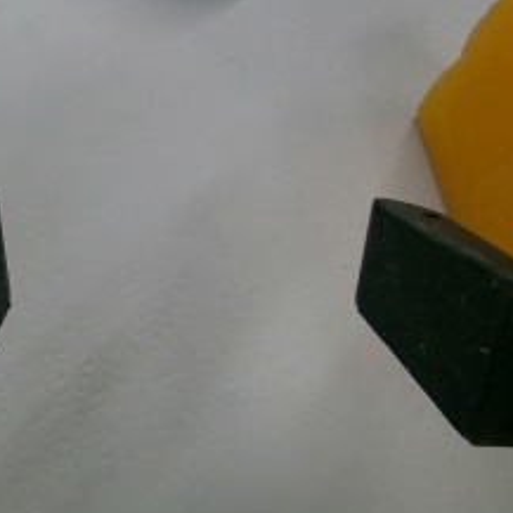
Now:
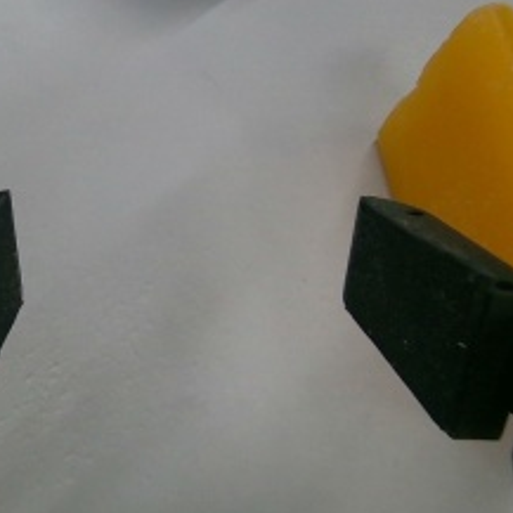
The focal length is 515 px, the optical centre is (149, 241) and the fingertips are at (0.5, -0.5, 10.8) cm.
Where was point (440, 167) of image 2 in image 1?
[491, 140]
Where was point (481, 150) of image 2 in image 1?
out of view
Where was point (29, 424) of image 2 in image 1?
[64, 426]
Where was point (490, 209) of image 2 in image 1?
out of view
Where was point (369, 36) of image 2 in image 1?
[405, 8]
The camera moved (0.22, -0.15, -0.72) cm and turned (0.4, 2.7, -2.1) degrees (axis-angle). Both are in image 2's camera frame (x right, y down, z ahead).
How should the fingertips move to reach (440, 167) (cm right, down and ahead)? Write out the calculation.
Match in image 1: (491, 140)
Lens distortion: small
Corrected for the turn = (491, 140) rotated by (-0.4, -2.7, 2.1) degrees = (460, 158)
Shift in x = 460 - 440 = 20 px
Pixels from centre = 460 - 149 = 311 px
Depth = (focal length * move right - pixels from centre * move ahead) / shift = (515 * 0.22 - 311 * (-0.72)) / 20 = (113.3 - (-223.92)) / 20 = 337.22 / 20 = 16.9 cm
Right of the camera = (x - centre x) * depth / focal length = (440 - 149) * 16.9 / 515 = 9.5 cm
Down from the camera = (y - centre y) * depth / focal length = (167 - 241) * 16.9 / 515 = -2.4 cm
Offset = (right, down, depth) - fingertips = (9.5, -2.4, 16.9) - (0.5, -0.5, 10.8) = (9.0, -1.9, 6.1) cm
Between the fingers? no
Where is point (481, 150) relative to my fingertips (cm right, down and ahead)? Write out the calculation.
Match in image 1: out of view, so can't triangulate
Depth: about 14.4 cm
Right of the camera = (x - centre x) * depth / focal length = (481 - 149) * 14.4 / 515 = 9.3 cm
Down from the camera = (y - centre y) * depth / focal length = (150 - 241) * 14.4 / 515 = -2.5 cm
Offset = (right, down, depth) - fingertips = (9.3, -2.5, 14.4) - (0.5, -0.5, 10.8) = (8.8, -2.0, 3.6) cm
Between the fingers? no
